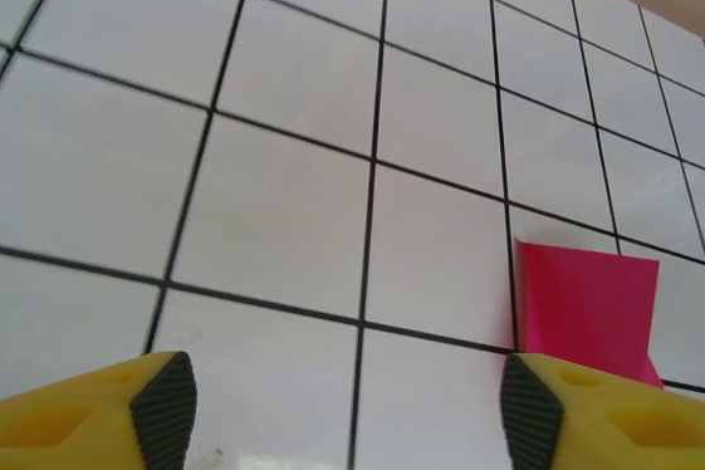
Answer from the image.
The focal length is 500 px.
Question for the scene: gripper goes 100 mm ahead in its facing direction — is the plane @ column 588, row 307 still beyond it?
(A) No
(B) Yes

(B)

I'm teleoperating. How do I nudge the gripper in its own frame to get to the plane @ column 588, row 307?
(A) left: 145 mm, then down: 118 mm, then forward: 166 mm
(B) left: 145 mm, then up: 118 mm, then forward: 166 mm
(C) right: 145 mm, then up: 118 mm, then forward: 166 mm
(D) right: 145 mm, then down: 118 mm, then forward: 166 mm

(D)

